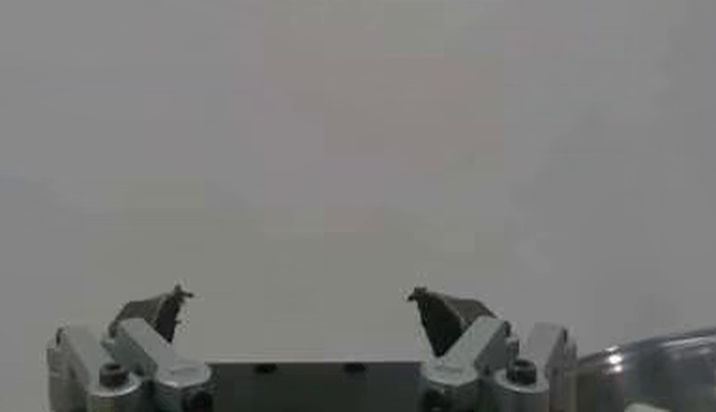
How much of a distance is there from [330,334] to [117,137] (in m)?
0.30

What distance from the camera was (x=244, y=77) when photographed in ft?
2.02

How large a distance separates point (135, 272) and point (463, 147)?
36.9 cm

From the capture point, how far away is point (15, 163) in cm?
57.6

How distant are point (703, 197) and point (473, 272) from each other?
0.28 metres

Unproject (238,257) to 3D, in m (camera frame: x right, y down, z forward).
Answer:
(-0.123, 0.052, 0.627)

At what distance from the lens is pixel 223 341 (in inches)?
24.77

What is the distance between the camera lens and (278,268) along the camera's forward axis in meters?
0.64

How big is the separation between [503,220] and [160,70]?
0.40 meters

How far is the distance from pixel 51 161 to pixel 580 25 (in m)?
0.57

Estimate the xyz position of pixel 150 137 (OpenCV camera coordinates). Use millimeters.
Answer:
(-210, -69, 600)

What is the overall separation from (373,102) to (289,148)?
0.10 m

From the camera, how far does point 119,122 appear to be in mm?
592

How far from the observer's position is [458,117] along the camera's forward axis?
67.2 centimetres

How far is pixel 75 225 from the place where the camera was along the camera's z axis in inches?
23.34

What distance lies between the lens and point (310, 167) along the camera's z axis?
0.64 meters

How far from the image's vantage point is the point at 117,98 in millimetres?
590

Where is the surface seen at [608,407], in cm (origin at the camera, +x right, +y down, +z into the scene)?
(19.0, 15.4, 52.0)
